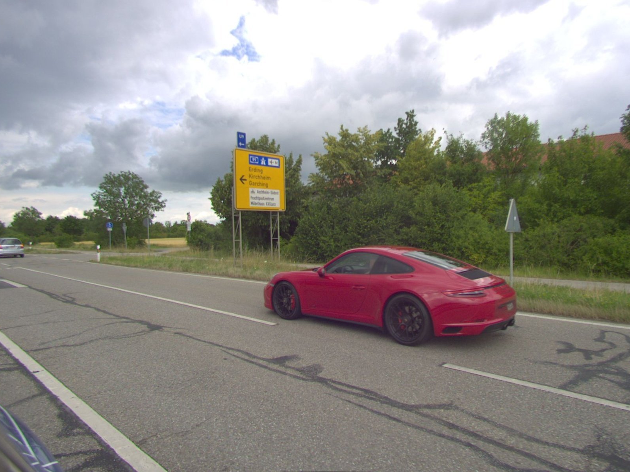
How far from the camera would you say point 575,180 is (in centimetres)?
1583

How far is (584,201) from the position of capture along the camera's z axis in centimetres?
1548

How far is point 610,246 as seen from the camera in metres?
12.5

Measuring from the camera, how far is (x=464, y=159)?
69.5ft

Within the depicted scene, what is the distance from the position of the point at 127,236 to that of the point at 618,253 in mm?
44453

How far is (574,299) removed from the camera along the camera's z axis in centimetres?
426

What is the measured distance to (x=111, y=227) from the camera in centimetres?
4177

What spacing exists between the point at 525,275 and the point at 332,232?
1671cm

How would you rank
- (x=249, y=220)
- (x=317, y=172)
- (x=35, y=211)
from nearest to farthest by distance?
(x=317, y=172)
(x=249, y=220)
(x=35, y=211)

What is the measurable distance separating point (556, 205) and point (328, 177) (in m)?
12.4

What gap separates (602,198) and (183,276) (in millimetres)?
16599

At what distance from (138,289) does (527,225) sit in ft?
51.3

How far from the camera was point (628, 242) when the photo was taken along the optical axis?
41.6 feet

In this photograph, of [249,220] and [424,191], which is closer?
[424,191]

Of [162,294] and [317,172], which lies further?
[317,172]

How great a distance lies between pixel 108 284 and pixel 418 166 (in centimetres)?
1703

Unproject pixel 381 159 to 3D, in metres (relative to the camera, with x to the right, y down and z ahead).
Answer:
(5.13, -5.68, 30.01)

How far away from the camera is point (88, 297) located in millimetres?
9703

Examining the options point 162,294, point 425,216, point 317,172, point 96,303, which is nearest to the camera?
point 96,303

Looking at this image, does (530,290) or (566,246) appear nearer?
(530,290)

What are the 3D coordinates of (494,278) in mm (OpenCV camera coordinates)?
(2140, 488, 4590)

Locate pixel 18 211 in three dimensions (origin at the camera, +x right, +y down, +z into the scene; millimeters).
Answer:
(-48936, -3929, 66885)

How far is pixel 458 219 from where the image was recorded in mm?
16812
